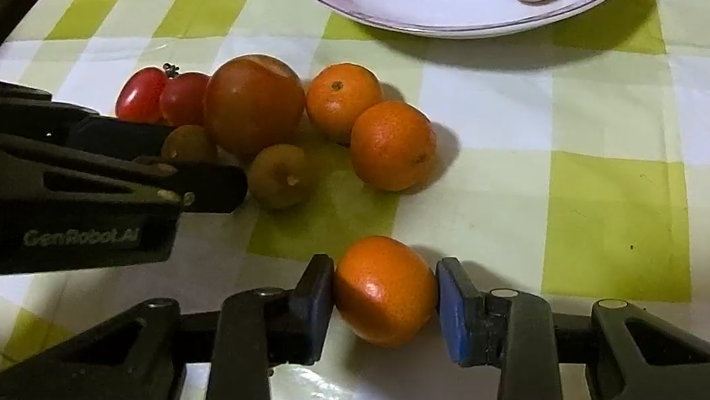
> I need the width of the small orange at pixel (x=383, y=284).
2.9 cm
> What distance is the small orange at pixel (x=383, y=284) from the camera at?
12.8 cm
